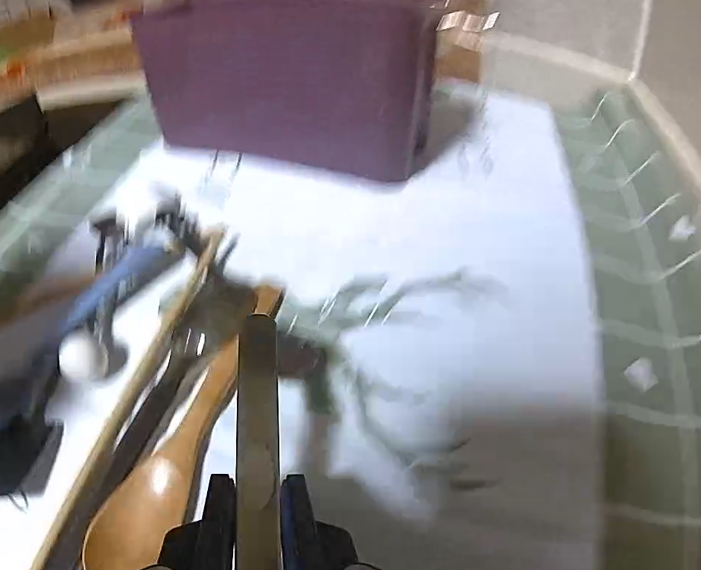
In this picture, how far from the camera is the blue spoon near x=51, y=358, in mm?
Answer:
approximately 183 millimeters
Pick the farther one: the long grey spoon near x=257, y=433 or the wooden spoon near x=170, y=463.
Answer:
the wooden spoon
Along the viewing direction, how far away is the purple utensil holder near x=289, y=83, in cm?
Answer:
approximately 24.3 centimeters
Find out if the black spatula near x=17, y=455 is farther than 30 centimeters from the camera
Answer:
no
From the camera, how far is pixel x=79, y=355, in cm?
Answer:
approximately 17.1 centimeters
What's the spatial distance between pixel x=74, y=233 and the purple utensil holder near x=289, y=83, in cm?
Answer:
approximately 15.9 centimeters
